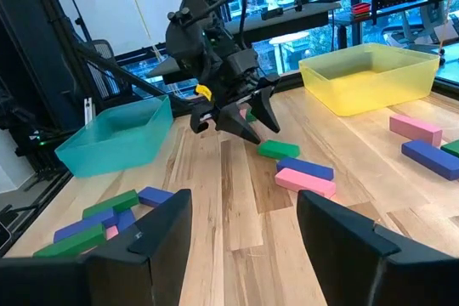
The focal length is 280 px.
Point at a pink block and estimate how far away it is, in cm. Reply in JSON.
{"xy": [413, 128], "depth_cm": 38.0}
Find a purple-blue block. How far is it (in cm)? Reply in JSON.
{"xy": [105, 218], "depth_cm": 35.0}
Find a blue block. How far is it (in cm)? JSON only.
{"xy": [453, 168], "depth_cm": 30.0}
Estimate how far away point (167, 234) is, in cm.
6.9
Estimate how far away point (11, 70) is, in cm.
261.5
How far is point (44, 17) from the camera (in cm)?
63.6
